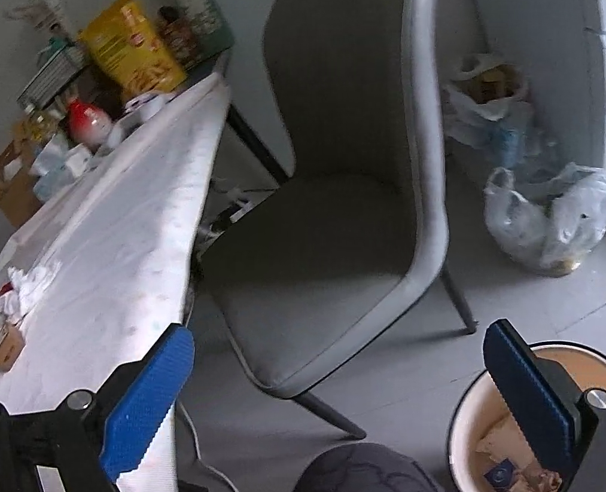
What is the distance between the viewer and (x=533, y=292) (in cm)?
80.2

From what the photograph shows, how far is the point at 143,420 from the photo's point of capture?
79mm

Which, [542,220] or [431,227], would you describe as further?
[542,220]

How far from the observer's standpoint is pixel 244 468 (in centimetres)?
86.9

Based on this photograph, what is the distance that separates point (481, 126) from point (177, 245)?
2.694 ft

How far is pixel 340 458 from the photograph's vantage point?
34.0 centimetres

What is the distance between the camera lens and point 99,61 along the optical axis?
0.747 metres

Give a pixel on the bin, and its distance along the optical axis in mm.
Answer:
(516, 442), 468 mm

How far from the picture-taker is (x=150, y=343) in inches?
9.64

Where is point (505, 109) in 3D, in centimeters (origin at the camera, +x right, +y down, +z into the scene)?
(50.5, -33.9, 77.4)

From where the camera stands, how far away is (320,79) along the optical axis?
619 millimetres

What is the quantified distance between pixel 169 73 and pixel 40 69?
1.661ft

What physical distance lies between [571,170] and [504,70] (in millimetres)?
384

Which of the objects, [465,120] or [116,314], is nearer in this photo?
[116,314]

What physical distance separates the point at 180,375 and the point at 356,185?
2.106 ft

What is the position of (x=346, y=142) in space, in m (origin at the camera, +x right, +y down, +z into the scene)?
(0.082, -0.197, 0.681)

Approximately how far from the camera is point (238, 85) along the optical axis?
102.7 cm

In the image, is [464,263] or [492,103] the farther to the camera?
[464,263]

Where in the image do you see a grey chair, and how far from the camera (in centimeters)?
(337, 167), 75.0 centimeters
